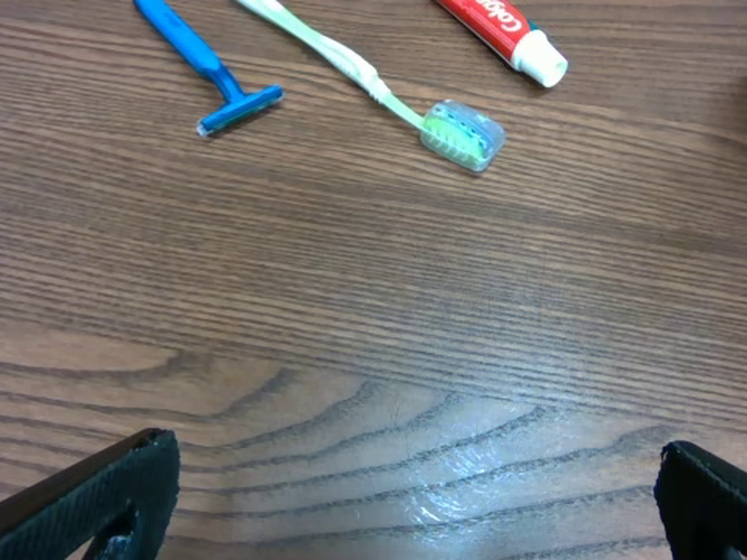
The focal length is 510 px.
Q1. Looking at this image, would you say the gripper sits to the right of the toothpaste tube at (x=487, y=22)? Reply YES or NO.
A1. NO

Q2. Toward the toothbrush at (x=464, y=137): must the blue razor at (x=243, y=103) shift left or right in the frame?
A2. right

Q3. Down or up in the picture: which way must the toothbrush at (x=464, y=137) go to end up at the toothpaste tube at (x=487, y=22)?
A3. up

